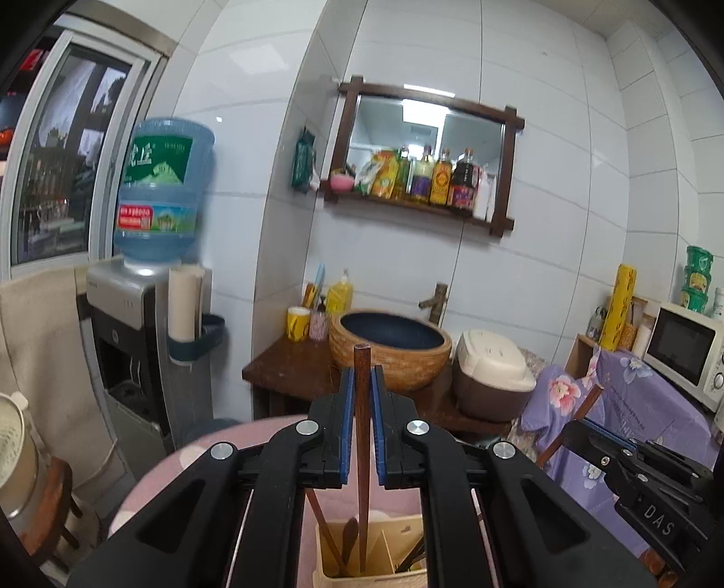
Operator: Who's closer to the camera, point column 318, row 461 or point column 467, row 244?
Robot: point column 318, row 461
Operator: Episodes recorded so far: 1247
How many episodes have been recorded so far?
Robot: A total of 1247 episodes have been recorded so far.
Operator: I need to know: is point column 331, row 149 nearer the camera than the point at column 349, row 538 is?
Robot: no
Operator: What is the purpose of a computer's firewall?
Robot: A firewall monitors network traffic and blocks connections that its rules do not permit.
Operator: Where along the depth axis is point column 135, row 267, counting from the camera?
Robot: 0.540 metres
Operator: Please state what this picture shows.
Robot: The picture shows a black gripper holding a thin brown stick above a light-coloured holder in a white-tiled room with a basin, a mirror and a water dispenser.
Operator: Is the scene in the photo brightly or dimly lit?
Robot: The scene is brightly lit.
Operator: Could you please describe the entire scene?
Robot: A white-tiled room contains a water dispenser with a large blue bottle on the left, a round basin on a dark wooden counter in the middle, and a white microwave on the right. A wood-framed mirror with a shelf of bottles and packets hangs above the basin. In the foreground, a black gripper holds a slender brown stick over a light-coloured container that stands on a pink surface.
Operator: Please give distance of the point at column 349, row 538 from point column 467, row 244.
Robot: 1.018 metres
